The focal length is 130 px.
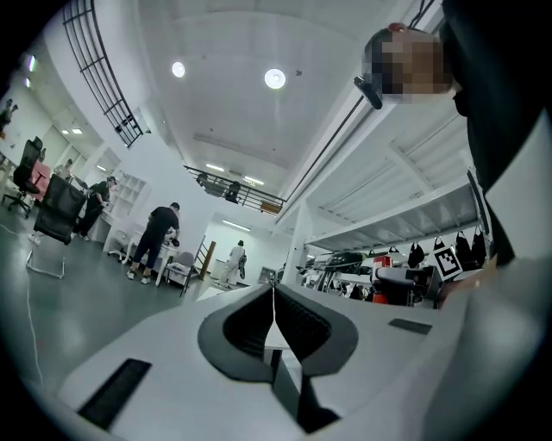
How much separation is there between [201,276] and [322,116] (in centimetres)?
643.7

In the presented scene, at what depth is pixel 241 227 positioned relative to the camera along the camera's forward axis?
5480 millimetres

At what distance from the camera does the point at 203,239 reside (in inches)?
106.03

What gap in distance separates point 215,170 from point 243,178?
1.962 metres

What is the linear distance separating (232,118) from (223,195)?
3270 millimetres

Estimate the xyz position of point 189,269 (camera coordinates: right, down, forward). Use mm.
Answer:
(-1659, 940, 2192)

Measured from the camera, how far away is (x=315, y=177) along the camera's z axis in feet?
6.863

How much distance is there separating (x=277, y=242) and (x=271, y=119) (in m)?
5.062

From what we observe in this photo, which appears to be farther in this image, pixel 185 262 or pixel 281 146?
pixel 281 146

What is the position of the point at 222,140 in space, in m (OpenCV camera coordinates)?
(-2.590, -3.978, 5.587)

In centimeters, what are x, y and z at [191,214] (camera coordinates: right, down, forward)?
(-191.8, -14.3, 269.7)

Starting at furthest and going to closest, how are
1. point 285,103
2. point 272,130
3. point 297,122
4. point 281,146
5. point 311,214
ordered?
1. point 281,146
2. point 272,130
3. point 297,122
4. point 285,103
5. point 311,214

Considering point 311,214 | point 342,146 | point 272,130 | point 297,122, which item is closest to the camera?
point 342,146

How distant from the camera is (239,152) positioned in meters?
6.095

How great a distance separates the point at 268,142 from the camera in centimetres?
518.9

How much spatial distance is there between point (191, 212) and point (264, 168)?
509.6 cm

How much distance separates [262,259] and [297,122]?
18.265 feet

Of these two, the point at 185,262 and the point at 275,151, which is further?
the point at 275,151

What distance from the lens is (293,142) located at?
4854 millimetres

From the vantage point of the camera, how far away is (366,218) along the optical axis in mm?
2674

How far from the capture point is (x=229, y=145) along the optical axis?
5789 mm

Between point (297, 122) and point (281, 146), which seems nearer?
point (297, 122)

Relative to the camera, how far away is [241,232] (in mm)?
5521
